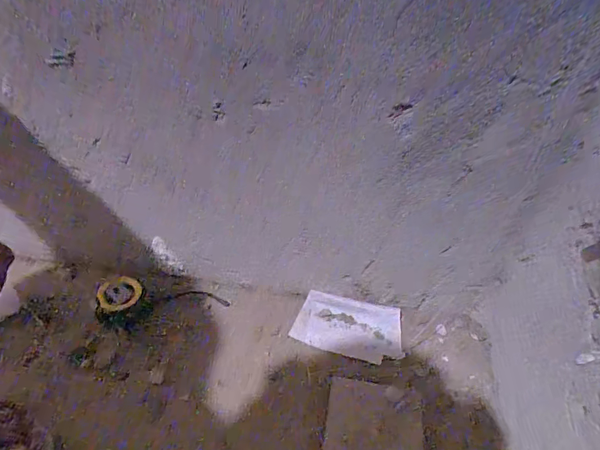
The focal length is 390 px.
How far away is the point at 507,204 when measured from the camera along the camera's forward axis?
1.409ft

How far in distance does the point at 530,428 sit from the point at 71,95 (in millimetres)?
558

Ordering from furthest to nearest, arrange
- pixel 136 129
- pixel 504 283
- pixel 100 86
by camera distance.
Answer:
pixel 504 283 → pixel 136 129 → pixel 100 86

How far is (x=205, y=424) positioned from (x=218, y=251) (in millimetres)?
211

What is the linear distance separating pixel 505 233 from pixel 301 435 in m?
0.335

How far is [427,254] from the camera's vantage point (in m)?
0.499

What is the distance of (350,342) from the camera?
0.523 meters

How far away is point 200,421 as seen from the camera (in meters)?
0.456

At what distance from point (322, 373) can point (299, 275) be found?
0.429 feet

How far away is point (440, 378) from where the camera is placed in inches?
19.30

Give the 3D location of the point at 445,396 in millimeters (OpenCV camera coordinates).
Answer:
(177, 208, 473)

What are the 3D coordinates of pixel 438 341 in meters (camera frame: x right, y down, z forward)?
(0.187, 0.156, 0.524)

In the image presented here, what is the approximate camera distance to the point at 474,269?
498 mm

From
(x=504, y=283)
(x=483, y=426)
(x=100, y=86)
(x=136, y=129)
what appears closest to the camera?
(x=100, y=86)

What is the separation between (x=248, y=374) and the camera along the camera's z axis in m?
0.492

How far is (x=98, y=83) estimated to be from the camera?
320mm

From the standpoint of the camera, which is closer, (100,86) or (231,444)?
(100,86)

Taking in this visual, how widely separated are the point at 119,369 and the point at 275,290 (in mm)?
218

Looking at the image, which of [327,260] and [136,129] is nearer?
[136,129]

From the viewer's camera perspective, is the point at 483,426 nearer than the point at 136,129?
No

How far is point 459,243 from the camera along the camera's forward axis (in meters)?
0.480

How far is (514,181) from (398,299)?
217 millimetres

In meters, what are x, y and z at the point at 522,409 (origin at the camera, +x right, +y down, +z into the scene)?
(0.245, 0.204, 0.430)
